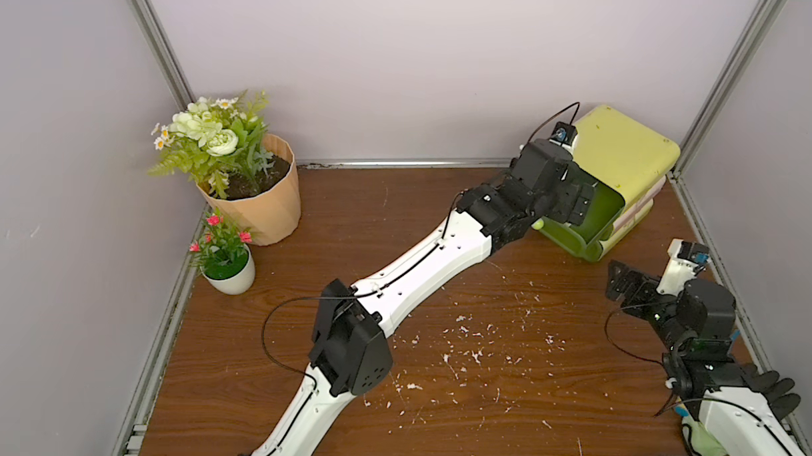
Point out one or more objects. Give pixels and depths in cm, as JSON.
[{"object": "pink flowers small plant", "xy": [222, 251], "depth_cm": 95.4}, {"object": "small white flower pot", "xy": [239, 282], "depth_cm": 94.9}, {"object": "white flowers green plant", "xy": [222, 143], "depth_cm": 84.4}]
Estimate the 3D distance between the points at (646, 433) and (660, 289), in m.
0.278
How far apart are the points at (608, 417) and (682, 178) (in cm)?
71.0
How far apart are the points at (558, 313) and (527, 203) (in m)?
0.419
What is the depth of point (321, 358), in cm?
60.9
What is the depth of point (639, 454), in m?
0.798
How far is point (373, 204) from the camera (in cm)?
115.9
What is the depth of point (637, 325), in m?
0.742
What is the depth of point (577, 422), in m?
0.835
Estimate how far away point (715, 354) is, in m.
0.635
